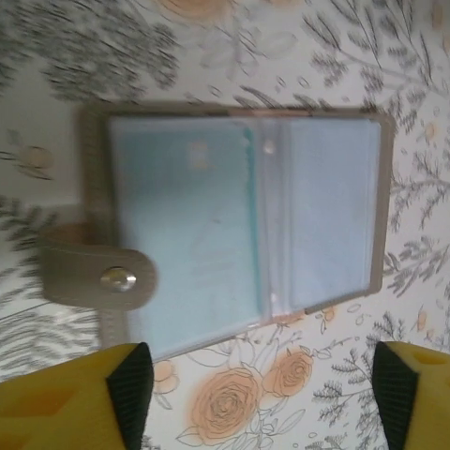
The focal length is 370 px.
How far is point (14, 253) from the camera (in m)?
0.123
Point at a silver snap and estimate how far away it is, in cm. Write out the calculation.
Location: (117, 278)
Edge pixels: (104, 272), (132, 287)
Size in pixels = sqrt((132 - 104)^2 + (287 - 272)^2) = 32 px
Physical size: about 1.0 cm
Distance = focal length * physical size / size in pixels = 370 * 1.0 / 32 = 11.6 cm
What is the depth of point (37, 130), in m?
0.121
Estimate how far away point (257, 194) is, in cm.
16.1
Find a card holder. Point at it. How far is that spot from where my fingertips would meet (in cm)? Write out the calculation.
Where the fingertips would meet: pixel (262, 359), depth: about 9.4 cm
Card holder: pixel (255, 208), depth: about 16.1 cm
Forward = object depth - fingertip depth = 16.1 - 9.4 = 6.7 cm
Right of the fingertips: about -0.2 cm
Down from the fingertips: about -4.2 cm
Total distance = sqrt(forward^2 + right^2 + down^2) = sqrt(6.7^2 + (-0.2)^2 + (-4.2)^2) = 7.9 cm
